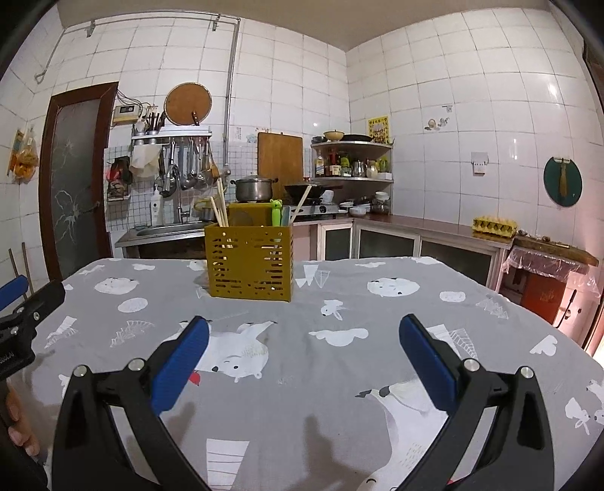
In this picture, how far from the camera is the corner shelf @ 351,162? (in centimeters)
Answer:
206.1 cm
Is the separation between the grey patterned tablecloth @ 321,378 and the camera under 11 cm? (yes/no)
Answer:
no
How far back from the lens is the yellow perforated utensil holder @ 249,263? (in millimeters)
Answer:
389 mm
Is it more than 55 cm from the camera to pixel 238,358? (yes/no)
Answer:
no
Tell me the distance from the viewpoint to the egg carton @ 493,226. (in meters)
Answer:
1.059 m
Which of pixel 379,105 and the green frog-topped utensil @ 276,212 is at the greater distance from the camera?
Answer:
pixel 379,105
